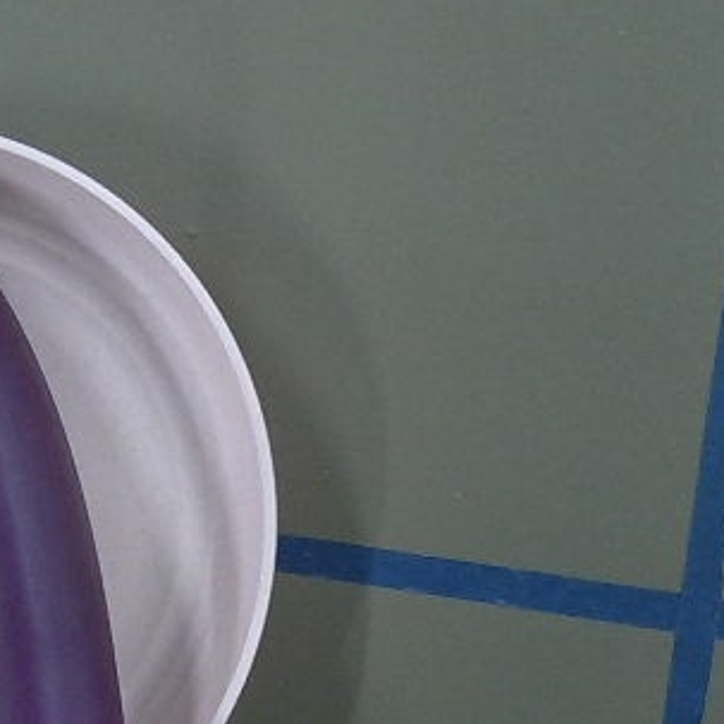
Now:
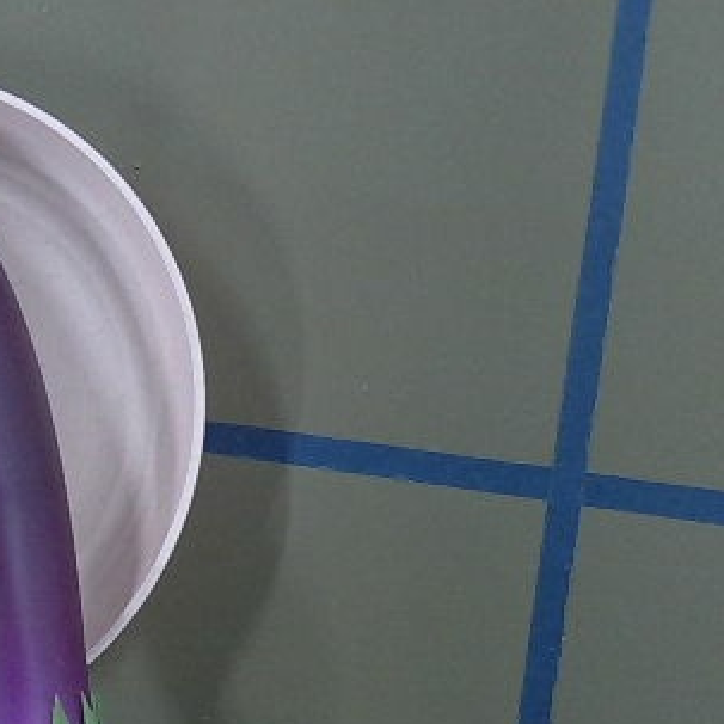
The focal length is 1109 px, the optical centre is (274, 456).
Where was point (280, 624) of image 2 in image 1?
out of view
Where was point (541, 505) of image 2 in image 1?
[667, 637]
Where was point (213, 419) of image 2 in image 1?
[282, 533]
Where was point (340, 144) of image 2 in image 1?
[430, 210]
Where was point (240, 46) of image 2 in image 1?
[312, 94]
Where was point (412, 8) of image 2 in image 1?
[515, 50]
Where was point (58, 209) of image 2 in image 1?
[99, 285]
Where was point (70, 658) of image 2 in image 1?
out of view
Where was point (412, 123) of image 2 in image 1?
[515, 185]
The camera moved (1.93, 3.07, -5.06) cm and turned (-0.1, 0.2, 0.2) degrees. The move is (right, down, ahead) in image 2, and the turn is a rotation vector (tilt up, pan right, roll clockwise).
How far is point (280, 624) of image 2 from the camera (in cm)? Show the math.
Match in image 1: out of view, so can't triangulate
Depth ~ 34.0 cm
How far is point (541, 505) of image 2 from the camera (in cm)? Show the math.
Match in image 1: (667, 637)
Lens distortion: small
Without the rotation = (667, 637) rotated by (0.1, -0.2, -0.2) degrees = (663, 633)
Shift in y = 633 - 505 = 128 px
Pixels from centre = 633 - 456 = 177 px
Depth = (focal length * move down - pixels from centre * move ahead) / shift = (1109 * 3.07 - 177 * (-5.06)) / 128 = (3404.63 - (-895.62)) / 128 = 4300.25 / 128 = 33.6 cm
